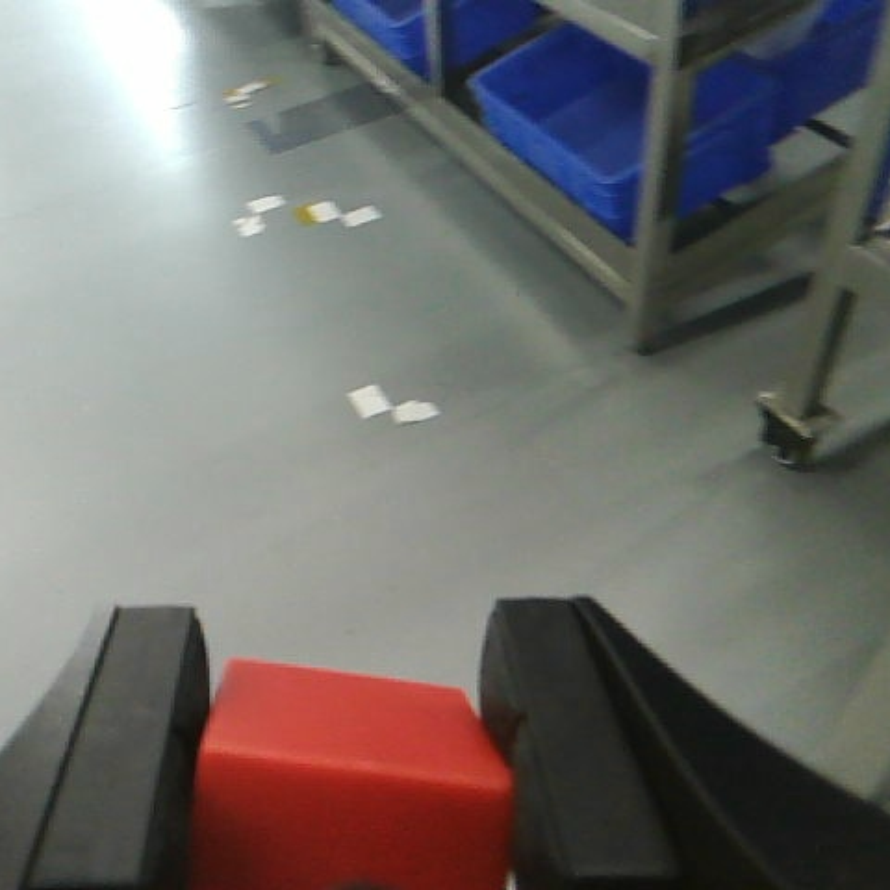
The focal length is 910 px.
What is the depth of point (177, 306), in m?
1.72
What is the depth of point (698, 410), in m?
1.40
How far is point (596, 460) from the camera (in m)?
1.36
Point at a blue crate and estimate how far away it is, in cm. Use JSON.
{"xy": [560, 101], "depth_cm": 170.6}
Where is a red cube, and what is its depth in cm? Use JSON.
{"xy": [338, 779], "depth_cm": 9.9}
